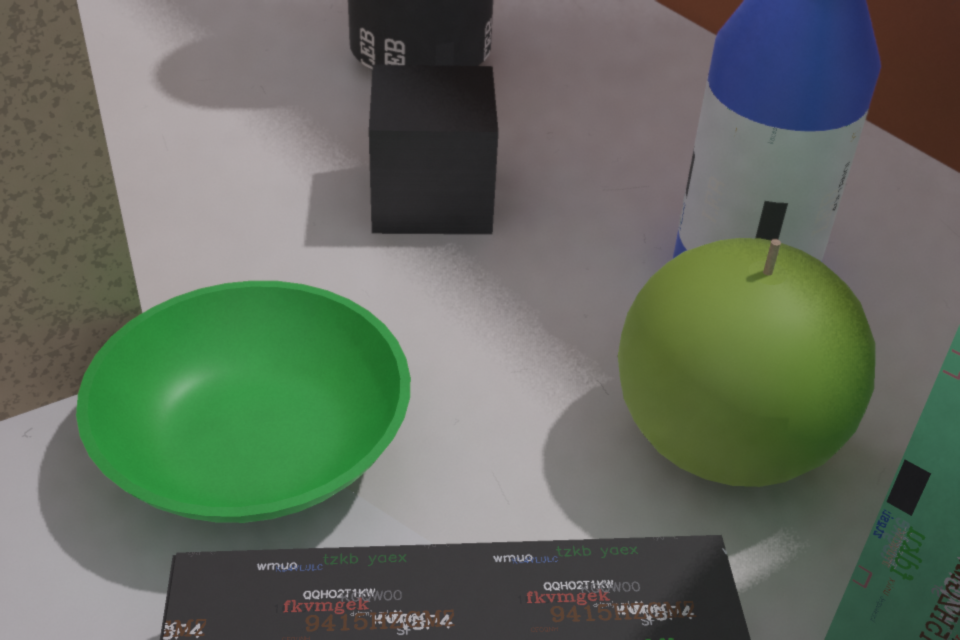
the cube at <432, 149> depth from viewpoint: 39.4cm
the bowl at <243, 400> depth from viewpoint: 34.7cm
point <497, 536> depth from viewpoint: 31.9cm
